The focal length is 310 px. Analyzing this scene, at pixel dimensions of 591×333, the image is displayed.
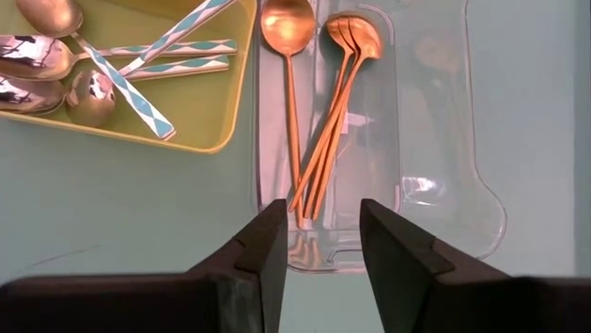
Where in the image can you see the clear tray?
(445, 214)

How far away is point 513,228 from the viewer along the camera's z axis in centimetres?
33.5

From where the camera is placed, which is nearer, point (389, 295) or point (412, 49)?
point (389, 295)

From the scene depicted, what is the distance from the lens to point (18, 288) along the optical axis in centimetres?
3.5

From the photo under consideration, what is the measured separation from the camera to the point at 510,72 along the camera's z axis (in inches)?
14.41

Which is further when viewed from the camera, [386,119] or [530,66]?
[530,66]

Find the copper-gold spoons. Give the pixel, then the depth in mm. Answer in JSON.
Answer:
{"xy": [329, 109], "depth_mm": 291}

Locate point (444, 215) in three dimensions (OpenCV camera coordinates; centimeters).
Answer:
(15.4, 5.1, 31.3)

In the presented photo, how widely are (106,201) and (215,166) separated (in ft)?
0.280

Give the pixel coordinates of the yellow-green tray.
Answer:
[229,109]

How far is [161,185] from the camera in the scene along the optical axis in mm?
242

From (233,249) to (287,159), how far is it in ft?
0.681

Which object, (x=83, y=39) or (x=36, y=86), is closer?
(x=36, y=86)

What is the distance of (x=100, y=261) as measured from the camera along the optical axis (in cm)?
22.2

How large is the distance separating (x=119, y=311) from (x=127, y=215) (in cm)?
22.5

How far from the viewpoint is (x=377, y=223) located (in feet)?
0.284

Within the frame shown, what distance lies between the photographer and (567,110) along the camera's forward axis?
1.257 ft

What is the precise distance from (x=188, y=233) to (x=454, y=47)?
0.344 meters

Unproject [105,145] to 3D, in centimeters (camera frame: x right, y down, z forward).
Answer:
(-14.8, -1.6, 23.4)

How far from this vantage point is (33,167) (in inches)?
8.62
